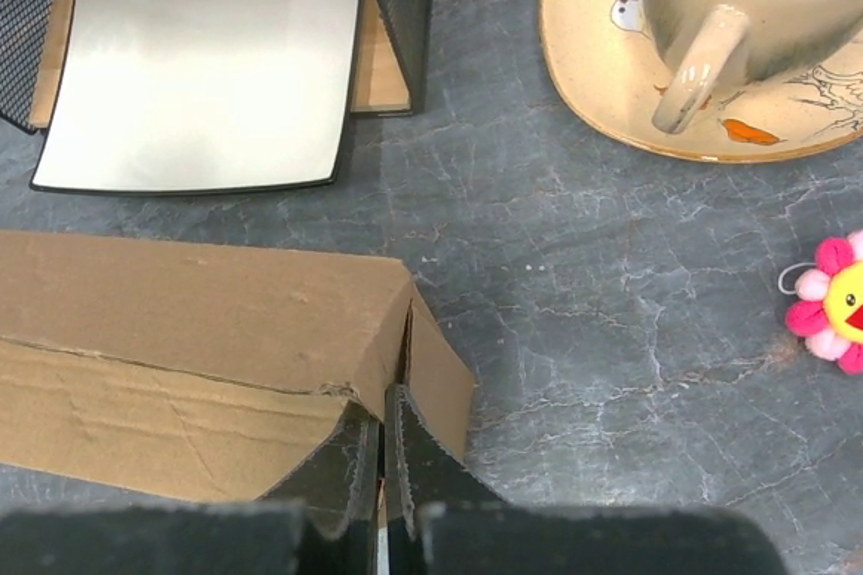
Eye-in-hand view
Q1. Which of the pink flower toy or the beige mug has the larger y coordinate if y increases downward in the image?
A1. The pink flower toy.

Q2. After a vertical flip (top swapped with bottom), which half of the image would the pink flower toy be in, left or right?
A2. Right.

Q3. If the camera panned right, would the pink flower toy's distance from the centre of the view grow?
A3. No.

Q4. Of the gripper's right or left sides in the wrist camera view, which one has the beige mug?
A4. Right.

